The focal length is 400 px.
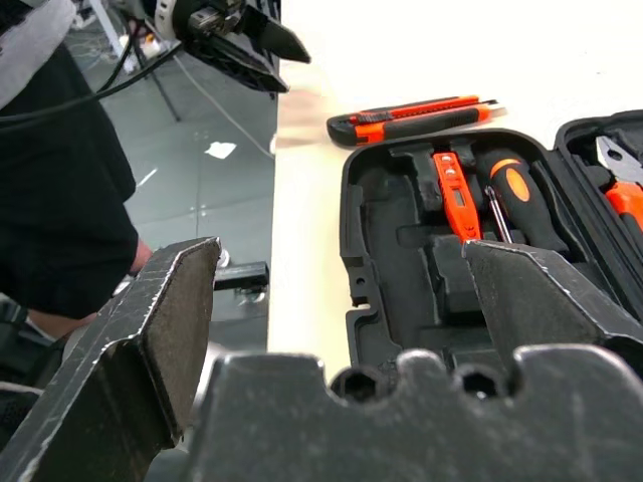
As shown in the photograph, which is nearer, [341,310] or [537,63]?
[341,310]

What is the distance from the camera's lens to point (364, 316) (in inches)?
8.14

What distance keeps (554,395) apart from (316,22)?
0.551 m

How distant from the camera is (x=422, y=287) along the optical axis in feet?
0.786

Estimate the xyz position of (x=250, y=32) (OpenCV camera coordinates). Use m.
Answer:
(-0.063, -0.194, 0.373)

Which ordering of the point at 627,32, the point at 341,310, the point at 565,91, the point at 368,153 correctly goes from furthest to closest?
the point at 627,32 → the point at 565,91 → the point at 368,153 → the point at 341,310

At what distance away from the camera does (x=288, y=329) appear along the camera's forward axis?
0.777 feet

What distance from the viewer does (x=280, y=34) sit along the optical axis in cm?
37.1

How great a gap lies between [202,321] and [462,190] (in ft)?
0.720

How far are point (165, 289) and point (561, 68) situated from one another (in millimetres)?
437

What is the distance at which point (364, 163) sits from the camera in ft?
0.956

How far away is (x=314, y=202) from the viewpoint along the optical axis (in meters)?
0.302

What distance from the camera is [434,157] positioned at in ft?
0.933

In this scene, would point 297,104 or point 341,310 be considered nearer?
point 341,310

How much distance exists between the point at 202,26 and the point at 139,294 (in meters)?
0.319

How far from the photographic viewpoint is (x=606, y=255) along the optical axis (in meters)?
0.213

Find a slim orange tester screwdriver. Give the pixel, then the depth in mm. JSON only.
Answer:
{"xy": [454, 194], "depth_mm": 261}

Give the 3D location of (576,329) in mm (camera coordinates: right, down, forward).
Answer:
(41, 14, 62)
